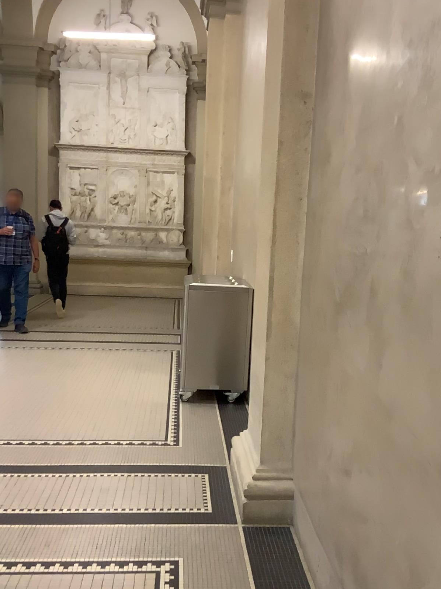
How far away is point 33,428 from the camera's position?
164 inches

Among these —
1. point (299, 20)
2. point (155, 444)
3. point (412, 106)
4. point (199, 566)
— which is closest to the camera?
point (412, 106)

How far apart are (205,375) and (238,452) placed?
159 centimetres

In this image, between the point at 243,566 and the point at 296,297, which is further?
the point at 296,297

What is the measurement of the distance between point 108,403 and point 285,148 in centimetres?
269

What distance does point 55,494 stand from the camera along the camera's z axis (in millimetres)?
3254

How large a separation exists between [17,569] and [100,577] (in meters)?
0.37

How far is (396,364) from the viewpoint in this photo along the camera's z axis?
1.69 meters

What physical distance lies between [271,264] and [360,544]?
4.78 ft

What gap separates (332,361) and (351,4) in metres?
1.38

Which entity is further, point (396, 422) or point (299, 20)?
point (299, 20)

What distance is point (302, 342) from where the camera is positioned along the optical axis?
3.03 meters

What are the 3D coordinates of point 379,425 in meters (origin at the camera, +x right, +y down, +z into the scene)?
(0.49, 0.40, 1.81)

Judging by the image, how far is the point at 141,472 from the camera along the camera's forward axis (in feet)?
11.7

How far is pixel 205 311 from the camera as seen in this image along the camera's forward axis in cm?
488

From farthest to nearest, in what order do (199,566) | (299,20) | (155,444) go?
(155,444), (299,20), (199,566)

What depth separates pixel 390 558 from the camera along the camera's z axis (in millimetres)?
1666

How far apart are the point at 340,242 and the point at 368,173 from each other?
374mm

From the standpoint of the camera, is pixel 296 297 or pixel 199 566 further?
pixel 296 297

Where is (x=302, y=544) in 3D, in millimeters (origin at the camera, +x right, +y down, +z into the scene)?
(384, 1172, 2750)

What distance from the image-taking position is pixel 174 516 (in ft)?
10.0

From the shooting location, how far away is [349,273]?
2193mm

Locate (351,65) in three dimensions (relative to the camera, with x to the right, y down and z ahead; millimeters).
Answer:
(494, -860, 2212)
